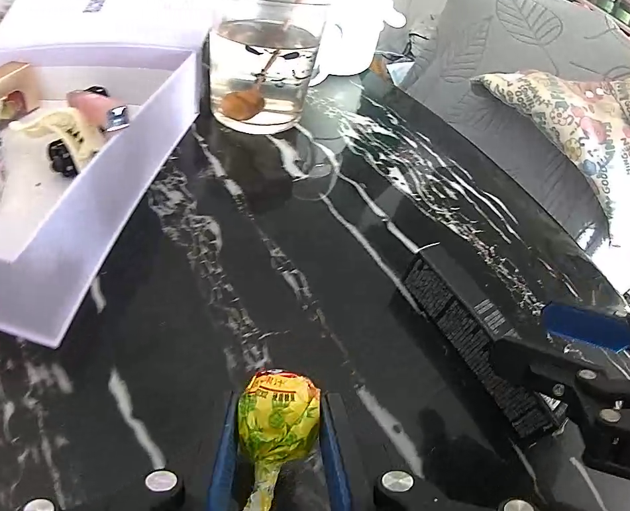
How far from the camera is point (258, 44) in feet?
0.795

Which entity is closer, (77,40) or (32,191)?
(32,191)

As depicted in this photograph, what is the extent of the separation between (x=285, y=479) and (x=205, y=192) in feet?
0.574

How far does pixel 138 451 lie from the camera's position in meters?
0.136

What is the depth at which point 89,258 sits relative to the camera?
0.595 ft

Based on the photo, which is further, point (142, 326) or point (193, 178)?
point (193, 178)

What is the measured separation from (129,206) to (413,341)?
0.175m

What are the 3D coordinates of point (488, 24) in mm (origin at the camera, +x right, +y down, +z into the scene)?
(266, -351, 500)

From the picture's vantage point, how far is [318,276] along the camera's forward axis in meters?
0.218

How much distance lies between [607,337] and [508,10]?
52.9 cm

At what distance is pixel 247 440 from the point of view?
101mm

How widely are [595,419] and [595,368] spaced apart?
0.091 feet

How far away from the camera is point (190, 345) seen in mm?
174

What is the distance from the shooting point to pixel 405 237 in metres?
0.256

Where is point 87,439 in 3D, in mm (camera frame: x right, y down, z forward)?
(-91, 73, 133)

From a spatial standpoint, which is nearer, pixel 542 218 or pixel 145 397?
pixel 145 397

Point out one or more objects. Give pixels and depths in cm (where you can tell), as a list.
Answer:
- white open box [116, 222]: 20.5 cm
- cushioned chair [628, 142]
- black marble table [169, 354]: 16.9 cm
- lollipop [279, 427]: 9.9 cm
- spoon [265, 69]: 25.7 cm

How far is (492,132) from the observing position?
0.516 m
